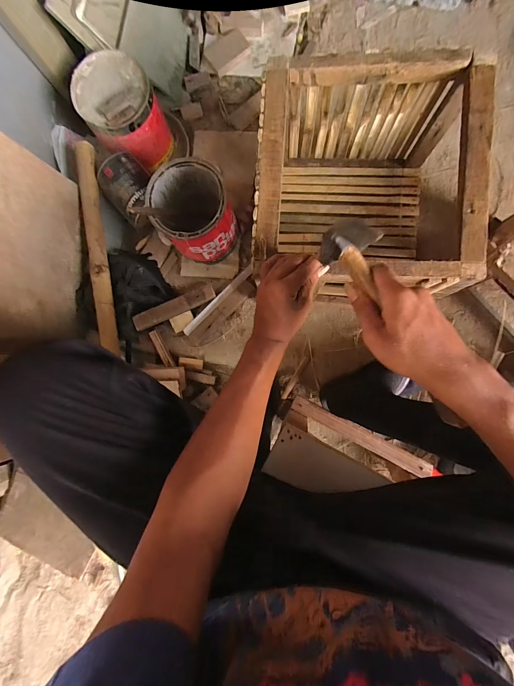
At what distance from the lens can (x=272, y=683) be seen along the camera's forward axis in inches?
7.81

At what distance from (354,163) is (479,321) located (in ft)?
1.41

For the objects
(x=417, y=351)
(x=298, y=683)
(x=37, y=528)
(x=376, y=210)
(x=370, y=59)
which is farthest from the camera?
(x=37, y=528)

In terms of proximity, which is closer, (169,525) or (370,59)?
(169,525)

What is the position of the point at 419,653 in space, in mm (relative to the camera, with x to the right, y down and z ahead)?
(119, 226, 219)

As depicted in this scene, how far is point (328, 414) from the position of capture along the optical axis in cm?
61.2

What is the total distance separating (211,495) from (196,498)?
0.01 m

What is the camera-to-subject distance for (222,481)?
284 mm

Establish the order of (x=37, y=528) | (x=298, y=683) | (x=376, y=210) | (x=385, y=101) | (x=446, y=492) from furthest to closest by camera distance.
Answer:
(x=37, y=528) → (x=376, y=210) → (x=385, y=101) → (x=446, y=492) → (x=298, y=683)

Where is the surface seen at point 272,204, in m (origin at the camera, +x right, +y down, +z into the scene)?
(0.023, -0.197, 0.426)

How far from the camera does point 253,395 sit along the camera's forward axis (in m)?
0.35

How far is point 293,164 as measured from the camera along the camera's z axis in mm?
655

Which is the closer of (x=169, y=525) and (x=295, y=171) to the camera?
(x=169, y=525)

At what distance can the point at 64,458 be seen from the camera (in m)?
0.29

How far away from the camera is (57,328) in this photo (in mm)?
636

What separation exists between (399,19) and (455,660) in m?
1.10

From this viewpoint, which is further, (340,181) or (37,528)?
(37,528)

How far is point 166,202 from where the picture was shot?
60.8 centimetres

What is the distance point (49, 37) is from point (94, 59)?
88mm

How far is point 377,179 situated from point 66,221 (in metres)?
0.66

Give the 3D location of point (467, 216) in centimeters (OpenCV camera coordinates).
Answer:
(28.4, -17.0, 40.4)

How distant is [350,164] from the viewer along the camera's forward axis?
64.7 centimetres

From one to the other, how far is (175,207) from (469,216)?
0.52 m
